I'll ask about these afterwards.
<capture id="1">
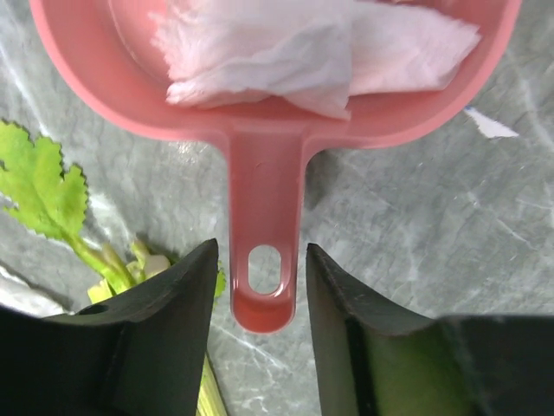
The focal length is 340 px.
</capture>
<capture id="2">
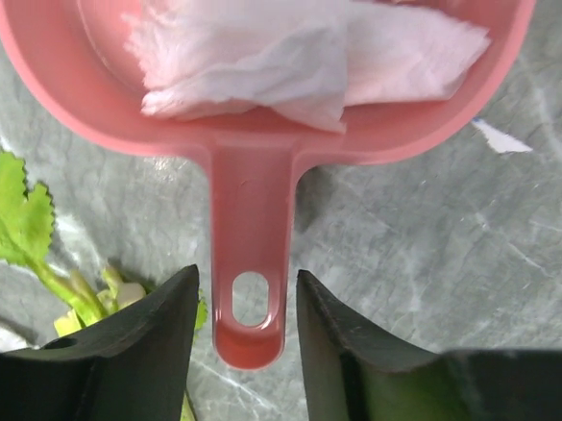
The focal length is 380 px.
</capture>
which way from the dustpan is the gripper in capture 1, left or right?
right
